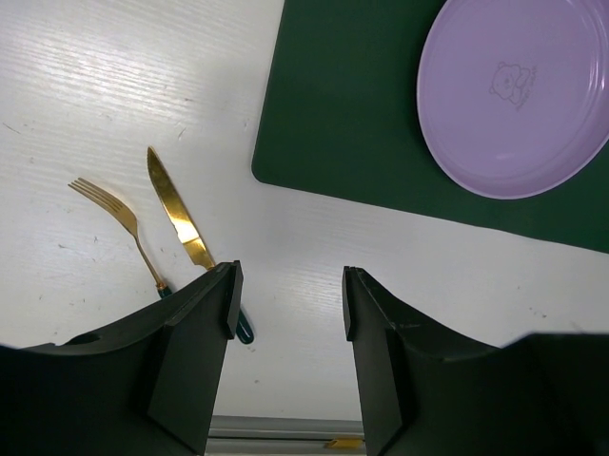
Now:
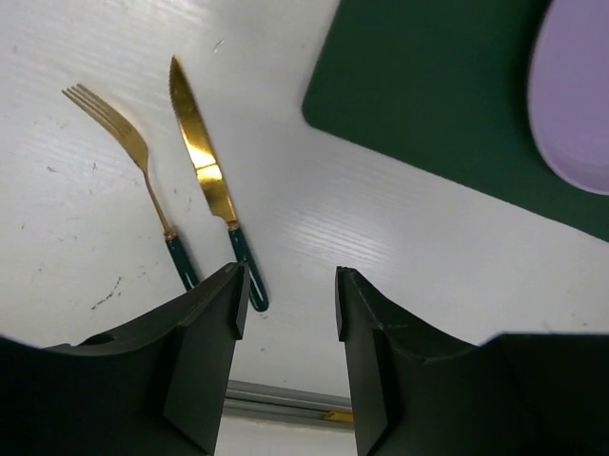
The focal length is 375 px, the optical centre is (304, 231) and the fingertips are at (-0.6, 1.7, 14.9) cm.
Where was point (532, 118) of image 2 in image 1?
[430, 150]
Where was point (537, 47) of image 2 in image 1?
[417, 100]
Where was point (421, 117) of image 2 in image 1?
[349, 163]
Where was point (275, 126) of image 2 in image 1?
[233, 186]
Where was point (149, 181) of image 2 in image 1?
[140, 245]
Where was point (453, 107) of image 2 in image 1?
[372, 152]
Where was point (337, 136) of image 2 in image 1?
[284, 187]
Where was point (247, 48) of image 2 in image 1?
[203, 133]
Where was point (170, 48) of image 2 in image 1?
[146, 142]
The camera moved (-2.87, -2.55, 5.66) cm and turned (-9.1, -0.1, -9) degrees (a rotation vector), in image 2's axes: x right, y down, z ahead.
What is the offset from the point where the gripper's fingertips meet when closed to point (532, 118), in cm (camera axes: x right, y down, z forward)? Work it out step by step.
Same point in image 1: (430, 150)
Lens distortion: small
With the camera's turn undone = (430, 150) rotated by (9.1, 0.1, 9) degrees = (453, 107)
Disparity in x = 453 − 532 = -79 px
Pixels from centre = 453 − 304 = 149 px
Depth = (focal length × move right − pixels from centre × move ahead) / disparity = (375 × (-2.87) − 149 × 5.66) / (-79) = (-1076.25 − 843.34) / (-79) = -1919.59 / (-79) = 24.3 cm
Right of the camera ≈ 15.0 cm
Down from the camera ≈ -7.4 cm
From the fingertips = (right, down, depth) − fingertips = (15.0, -7.4, 24.3) − (-0.6, 1.7, 14.9) = (15.6, -9.1, 9.4) cm
Would closing now pinch that exact spot? no
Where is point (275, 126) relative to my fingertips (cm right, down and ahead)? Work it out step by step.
Same point in image 1: (233, 186)
Lens distortion: small
With the camera's turn undone = (233, 186) rotated by (9.1, 0.1, 9) degrees = (244, 113)
Disparity in x = 244 − 275 = -31 px
Pixels from centre = 244 − 304 = -60 px
Depth = (focal length × move right − pixels from centre × move ahead) / disparity = (375 × (-2.87) − (-60) × 5.66) / (-31) = (-1076.25 − (-339.6)) / (-31) = -736.65 / (-31) = 23.8 cm
Right of the camera = (x − centre x) × depth / focal length = (275 − 304) × 23.8 / 375 = -1.8 cm
Down from the camera = (y − centre y) × depth / focal length = (126 − 231) × 23.8 / 375 = -6.7 cm
From the fingertips = (right, down, depth) − fingertips = (-1.8, -6.7, 23.8) − (-0.6, 1.7, 14.9) = (-1.2, -8.4, 8.9) cm
Would closing now pinch that exact spot? no
